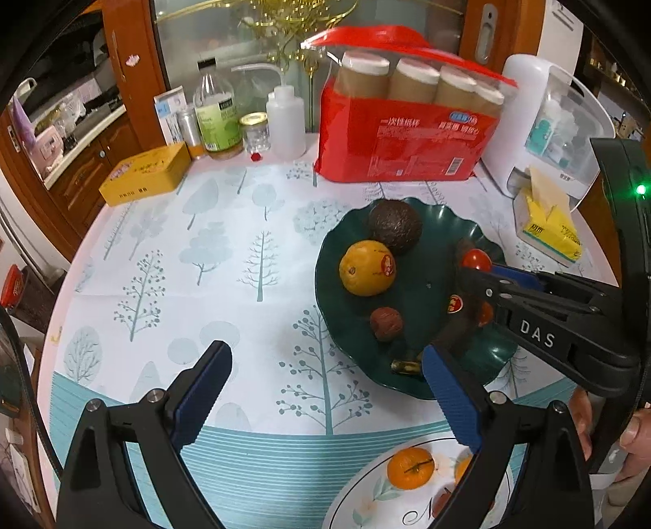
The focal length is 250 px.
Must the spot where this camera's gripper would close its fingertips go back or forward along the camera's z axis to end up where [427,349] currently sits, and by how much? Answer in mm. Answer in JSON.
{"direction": "back", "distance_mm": 26}

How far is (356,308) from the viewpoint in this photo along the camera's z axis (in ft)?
0.787

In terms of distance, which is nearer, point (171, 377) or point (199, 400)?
point (199, 400)

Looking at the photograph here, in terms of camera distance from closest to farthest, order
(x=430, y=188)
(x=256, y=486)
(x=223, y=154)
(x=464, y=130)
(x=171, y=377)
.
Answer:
(x=256, y=486) < (x=171, y=377) < (x=464, y=130) < (x=430, y=188) < (x=223, y=154)

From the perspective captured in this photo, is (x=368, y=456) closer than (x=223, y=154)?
Yes

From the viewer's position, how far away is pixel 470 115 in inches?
9.80

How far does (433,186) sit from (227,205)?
0.325 m

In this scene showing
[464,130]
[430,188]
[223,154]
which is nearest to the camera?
[464,130]

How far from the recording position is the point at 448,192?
361 millimetres

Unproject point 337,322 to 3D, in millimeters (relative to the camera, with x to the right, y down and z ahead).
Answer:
(12, 41, 220)

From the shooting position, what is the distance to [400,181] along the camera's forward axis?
1.198 ft

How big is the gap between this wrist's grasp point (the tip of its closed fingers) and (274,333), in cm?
11.8

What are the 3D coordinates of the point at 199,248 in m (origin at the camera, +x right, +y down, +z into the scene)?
(-0.159, -0.035, 0.291)

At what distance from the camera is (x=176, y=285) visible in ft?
0.858

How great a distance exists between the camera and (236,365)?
0.217m

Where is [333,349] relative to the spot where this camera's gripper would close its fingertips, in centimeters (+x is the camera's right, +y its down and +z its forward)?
(0.9, 3.4, 9.8)

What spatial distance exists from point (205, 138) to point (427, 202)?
39.3cm

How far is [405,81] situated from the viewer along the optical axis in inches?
8.62

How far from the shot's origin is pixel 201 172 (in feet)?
1.264

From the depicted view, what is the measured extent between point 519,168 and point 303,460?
0.506 metres

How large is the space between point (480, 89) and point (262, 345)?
43.8 centimetres

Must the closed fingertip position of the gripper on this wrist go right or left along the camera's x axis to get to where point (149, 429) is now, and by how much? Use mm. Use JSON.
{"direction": "left", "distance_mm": 52}

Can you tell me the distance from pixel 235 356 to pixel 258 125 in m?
0.366

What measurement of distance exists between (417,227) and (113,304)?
38.9 cm

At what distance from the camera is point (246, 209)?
0.328 m

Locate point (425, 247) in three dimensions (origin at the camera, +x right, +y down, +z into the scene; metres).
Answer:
(0.124, -0.034, 0.286)

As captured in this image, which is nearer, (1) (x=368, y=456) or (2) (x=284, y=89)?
(1) (x=368, y=456)
